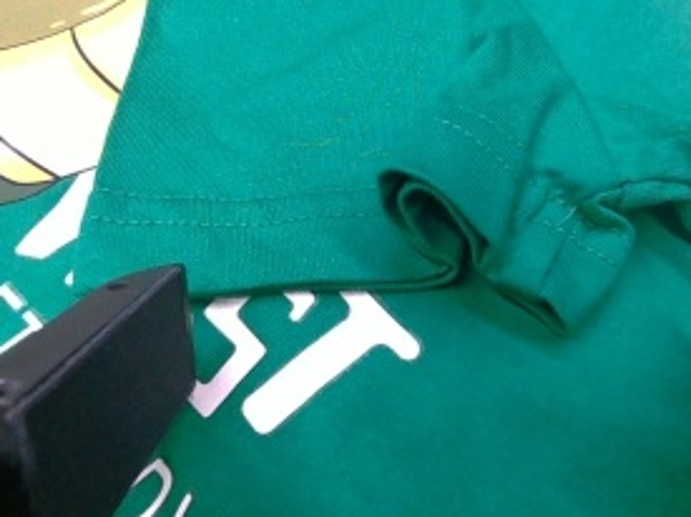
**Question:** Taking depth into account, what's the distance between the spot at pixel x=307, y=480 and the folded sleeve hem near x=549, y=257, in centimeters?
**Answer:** The distance is about 5.0 centimeters.

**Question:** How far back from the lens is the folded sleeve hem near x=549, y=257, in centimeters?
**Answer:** Around 8.6 centimeters.

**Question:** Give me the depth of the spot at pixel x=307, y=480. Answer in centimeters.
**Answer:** Maybe 8.0 centimeters.

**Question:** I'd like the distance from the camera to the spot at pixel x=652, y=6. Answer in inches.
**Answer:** The spot at pixel x=652, y=6 sits about 4.2 inches away.

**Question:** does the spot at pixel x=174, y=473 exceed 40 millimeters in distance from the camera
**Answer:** Yes

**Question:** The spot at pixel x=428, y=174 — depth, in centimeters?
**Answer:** Close to 9.1 centimeters.

